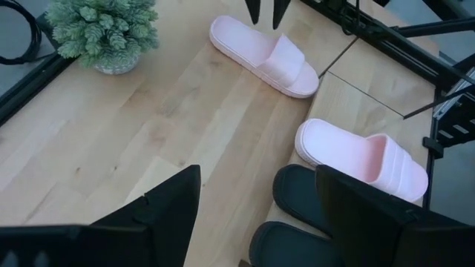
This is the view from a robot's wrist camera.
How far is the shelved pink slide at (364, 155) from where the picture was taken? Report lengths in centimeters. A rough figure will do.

41 cm.

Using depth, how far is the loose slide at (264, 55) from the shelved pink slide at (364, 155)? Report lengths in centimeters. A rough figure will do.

27 cm.

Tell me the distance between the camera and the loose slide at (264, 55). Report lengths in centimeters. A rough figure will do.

49 cm.

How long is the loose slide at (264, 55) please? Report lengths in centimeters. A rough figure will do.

25 cm.

